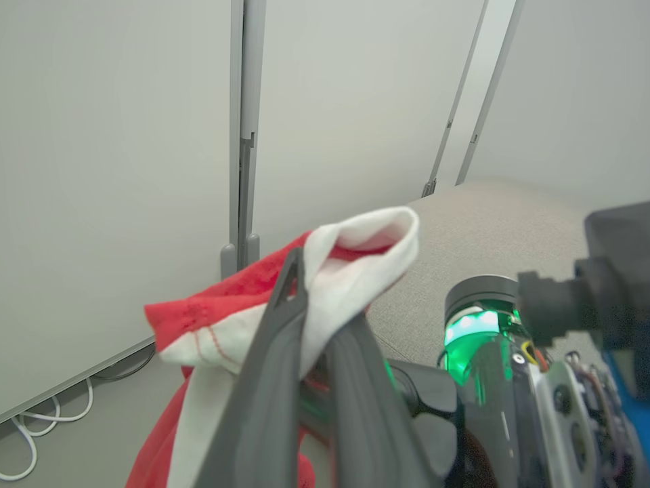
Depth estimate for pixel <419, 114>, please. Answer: Approx. 120.4 cm
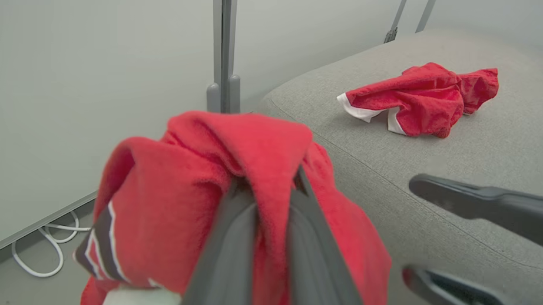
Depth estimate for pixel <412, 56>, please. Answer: Approx. 73.4 cm
